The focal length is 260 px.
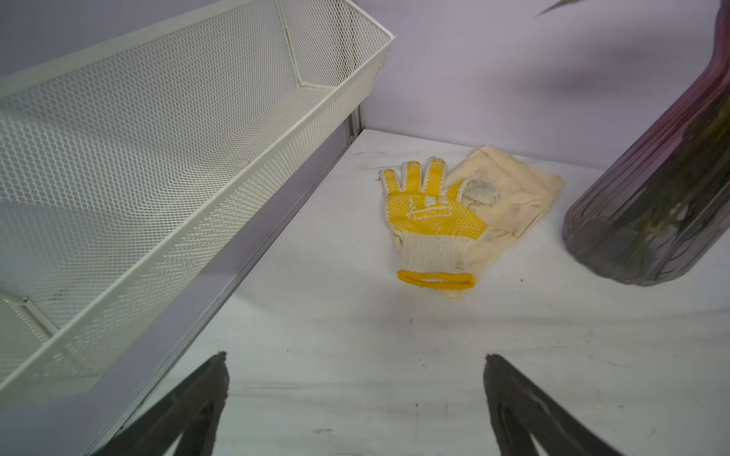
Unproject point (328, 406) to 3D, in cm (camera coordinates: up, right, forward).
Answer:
(-14.9, -2.7, 22.4)

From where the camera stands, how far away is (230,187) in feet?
0.428

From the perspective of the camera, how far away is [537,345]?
0.235m

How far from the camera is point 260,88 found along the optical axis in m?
0.282

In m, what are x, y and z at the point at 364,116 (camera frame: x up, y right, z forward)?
(0.205, 0.012, 0.521)

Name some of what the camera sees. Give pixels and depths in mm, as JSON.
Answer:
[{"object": "yellow glove", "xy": [430, 221], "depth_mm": 307}, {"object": "cream cloth", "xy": [513, 189], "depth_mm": 351}]

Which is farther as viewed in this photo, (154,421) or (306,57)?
(306,57)

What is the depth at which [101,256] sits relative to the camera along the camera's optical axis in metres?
0.189

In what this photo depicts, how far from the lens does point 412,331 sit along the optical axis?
0.839 feet

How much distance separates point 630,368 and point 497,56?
1.196ft

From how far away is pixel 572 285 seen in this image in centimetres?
26.6

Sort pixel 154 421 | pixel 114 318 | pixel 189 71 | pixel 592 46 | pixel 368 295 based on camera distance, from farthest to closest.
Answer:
pixel 592 46, pixel 368 295, pixel 189 71, pixel 114 318, pixel 154 421

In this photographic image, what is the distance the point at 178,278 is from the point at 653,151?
350 mm

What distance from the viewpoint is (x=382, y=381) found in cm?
23.1

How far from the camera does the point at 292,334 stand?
267 millimetres

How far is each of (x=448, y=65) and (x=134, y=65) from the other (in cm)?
38.5

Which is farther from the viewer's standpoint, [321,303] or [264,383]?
[321,303]

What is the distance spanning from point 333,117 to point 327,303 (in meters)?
0.181
